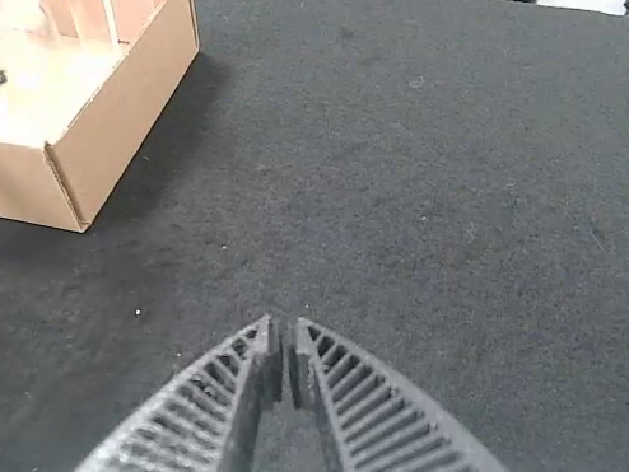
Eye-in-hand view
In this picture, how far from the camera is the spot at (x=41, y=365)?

Estimated at 0.217 metres.

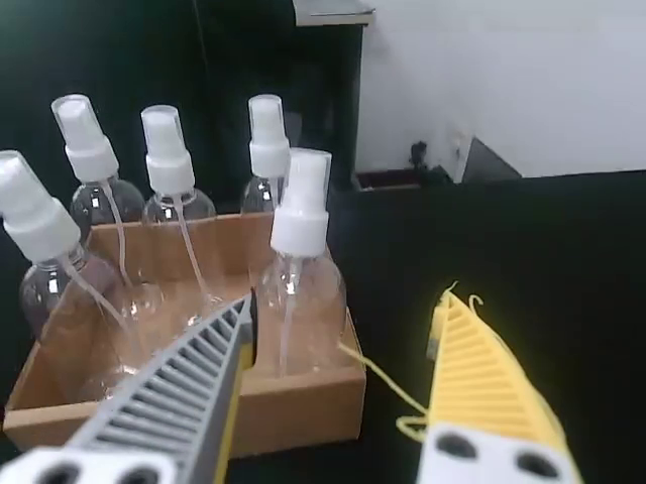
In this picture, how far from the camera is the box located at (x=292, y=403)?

Estimated at 0.215 metres.

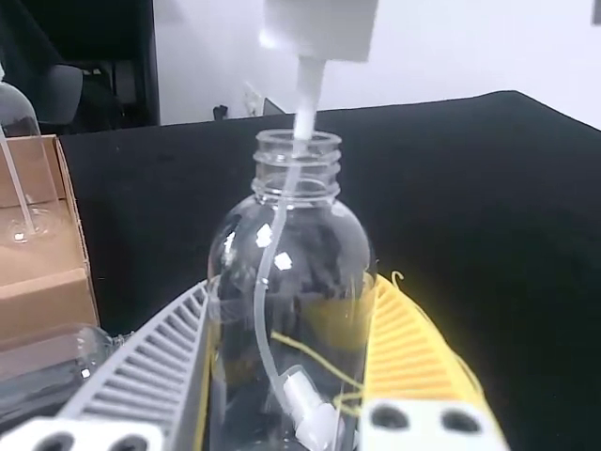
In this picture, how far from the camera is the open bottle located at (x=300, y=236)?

Estimated at 0.096 metres.

